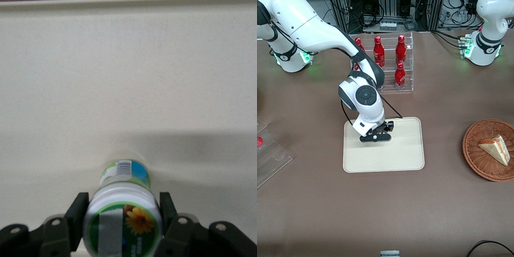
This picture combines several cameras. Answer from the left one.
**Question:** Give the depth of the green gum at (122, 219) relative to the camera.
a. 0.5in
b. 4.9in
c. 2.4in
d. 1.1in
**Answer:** b. 4.9in

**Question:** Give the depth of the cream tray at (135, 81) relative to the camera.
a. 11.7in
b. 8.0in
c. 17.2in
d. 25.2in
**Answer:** b. 8.0in

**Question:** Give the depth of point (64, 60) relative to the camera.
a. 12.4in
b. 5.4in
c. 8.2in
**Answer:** c. 8.2in

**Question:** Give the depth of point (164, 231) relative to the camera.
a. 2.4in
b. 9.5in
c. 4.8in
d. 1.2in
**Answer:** c. 4.8in

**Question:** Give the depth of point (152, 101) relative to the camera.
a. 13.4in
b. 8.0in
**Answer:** b. 8.0in

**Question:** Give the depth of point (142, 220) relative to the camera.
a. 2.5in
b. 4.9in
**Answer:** b. 4.9in

